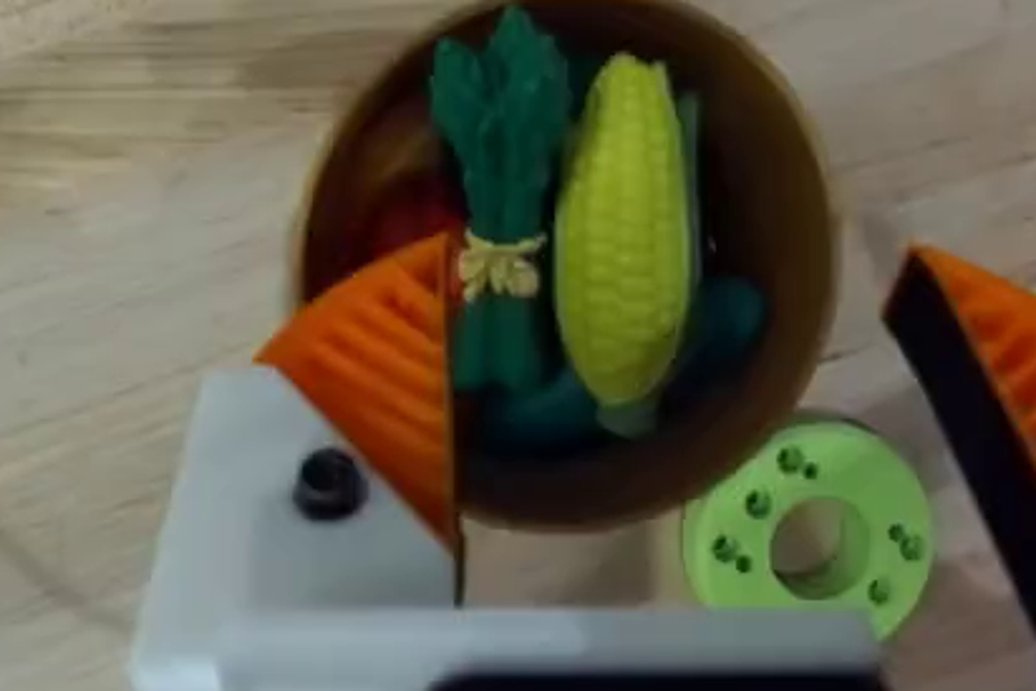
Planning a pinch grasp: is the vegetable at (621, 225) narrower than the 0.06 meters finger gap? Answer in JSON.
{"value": true}
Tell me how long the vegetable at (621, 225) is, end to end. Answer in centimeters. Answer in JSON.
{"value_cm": 10.7}
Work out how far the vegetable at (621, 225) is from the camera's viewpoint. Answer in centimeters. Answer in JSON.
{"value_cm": 23.8}
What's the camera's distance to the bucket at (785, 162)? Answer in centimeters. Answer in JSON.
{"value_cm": 26.5}
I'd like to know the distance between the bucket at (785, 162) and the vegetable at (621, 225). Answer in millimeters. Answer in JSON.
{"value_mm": 62}
